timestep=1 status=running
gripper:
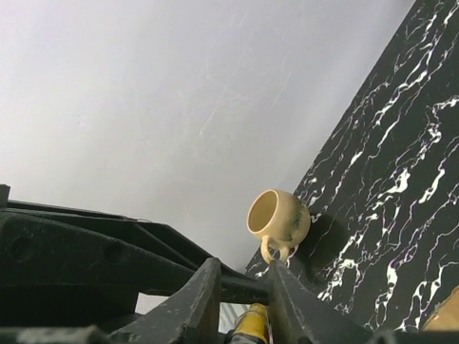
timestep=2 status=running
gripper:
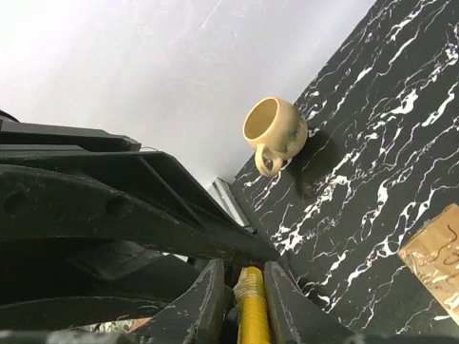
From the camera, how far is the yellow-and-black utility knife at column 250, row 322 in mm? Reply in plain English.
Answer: The yellow-and-black utility knife at column 250, row 322 lies at roughly 110 millimeters from the camera.
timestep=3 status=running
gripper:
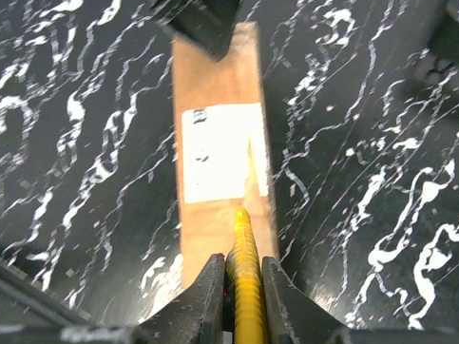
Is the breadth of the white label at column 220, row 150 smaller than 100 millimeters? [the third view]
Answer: Yes
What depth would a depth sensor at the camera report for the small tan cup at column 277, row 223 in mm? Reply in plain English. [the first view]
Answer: The range from the camera to the small tan cup at column 277, row 223 is 614 millimeters.
